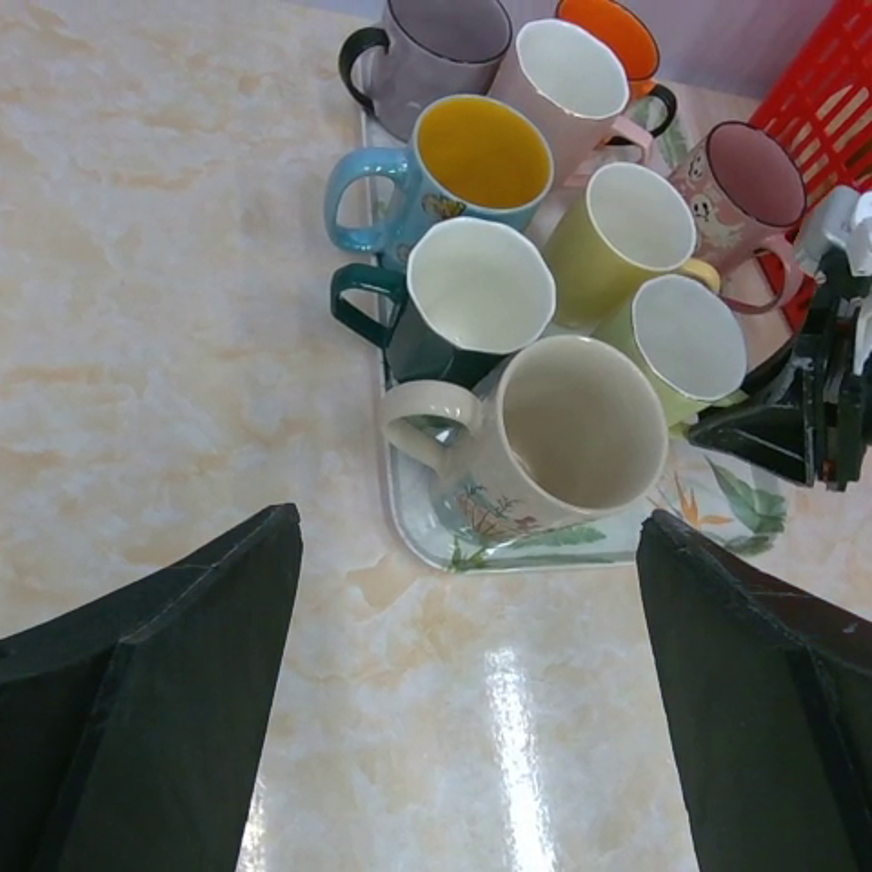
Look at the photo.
To approach the yellow-green mug at (678,331) from the side away from the dark green mug at (473,300), do I come in from the right or left, in the camera view?
right

If you slide a sheet of paper down over the printed photo from its top edge, which of the cream mug at (562,445) or the dark green mug at (473,300) gets hidden first?
the dark green mug

Tearing strips off a print of this image starting at its bottom, which of the dark green mug at (473,300) or the cream mug at (562,445) is torn away first?
the cream mug

With pixel x increasing to the right, is the pink mug at (738,182)'s x-coordinate minus the image centre's x negative or positive?
positive

Suppose the pink mug at (738,182) and the cream mug at (562,445) swapped positions. From the camera's view, which side of the cream mug at (562,445) would the pink mug at (738,182) sit on, right or left?
left

After a horizontal flip of the picture, which one should I tell a viewer is the leftmost, the dark green mug at (473,300) or the yellow-green mug at (678,331)?
the yellow-green mug

